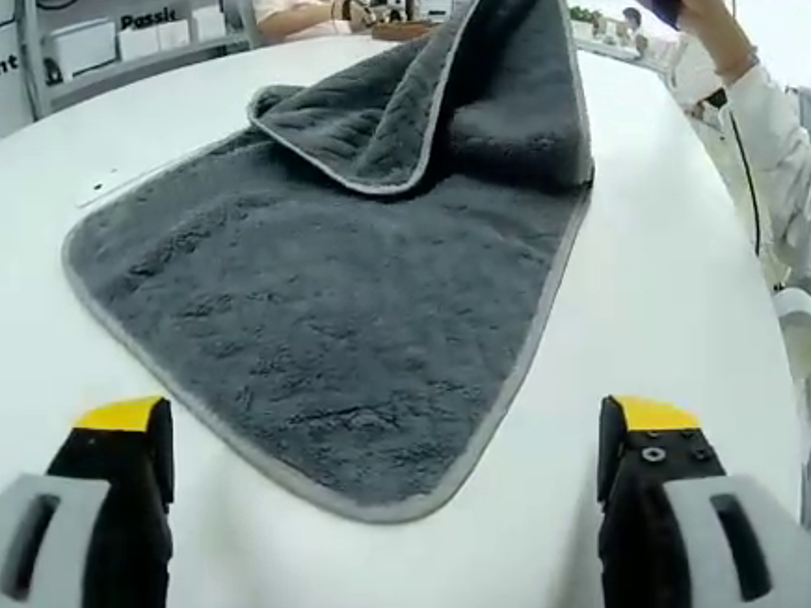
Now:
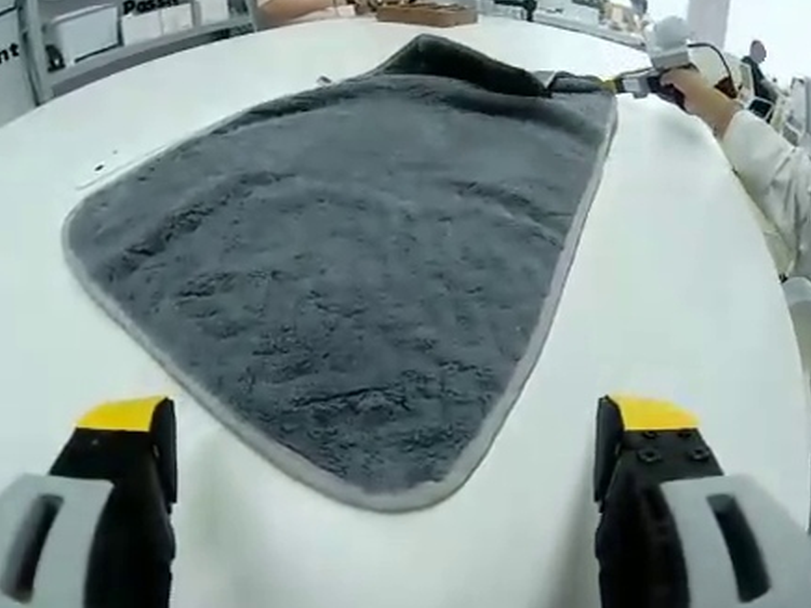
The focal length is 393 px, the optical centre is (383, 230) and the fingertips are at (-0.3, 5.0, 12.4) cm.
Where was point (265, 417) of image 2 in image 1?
[262, 434]
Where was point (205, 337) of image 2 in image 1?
[204, 357]
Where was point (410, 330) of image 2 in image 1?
[401, 350]
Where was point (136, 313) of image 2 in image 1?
[137, 332]
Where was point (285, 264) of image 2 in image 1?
[281, 287]
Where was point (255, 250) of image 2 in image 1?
[252, 272]
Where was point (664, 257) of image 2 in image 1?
[652, 275]
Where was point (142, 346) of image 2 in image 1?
[143, 364]
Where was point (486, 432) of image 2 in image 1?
[474, 448]
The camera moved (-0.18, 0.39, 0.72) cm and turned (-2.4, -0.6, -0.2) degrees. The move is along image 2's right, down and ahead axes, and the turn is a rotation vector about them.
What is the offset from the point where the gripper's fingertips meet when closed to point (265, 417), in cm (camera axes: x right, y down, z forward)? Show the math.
Match in image 1: (262, 434)
Lens distortion: too large to triangulate
Estimated depth ≈ 13.2 cm
Right of the camera ≈ -4.5 cm
Down from the camera ≈ 7.1 cm
From the fingertips = (right, down, depth) - fingertips = (-4.5, 7.1, 13.2) - (-0.3, 5.0, 12.4) = (-4.2, 2.1, 0.8) cm
Between the fingers? no
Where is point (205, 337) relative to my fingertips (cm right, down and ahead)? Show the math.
Match in image 1: (204, 357)
Lens distortion: too large to triangulate
Estimated depth ≈ 16.1 cm
Right of the camera ≈ -8.1 cm
Down from the camera ≈ 4.9 cm
From the fingertips = (right, down, depth) - fingertips = (-8.1, 4.9, 16.1) - (-0.3, 5.0, 12.4) = (-7.8, -0.1, 3.7) cm
Between the fingers? no
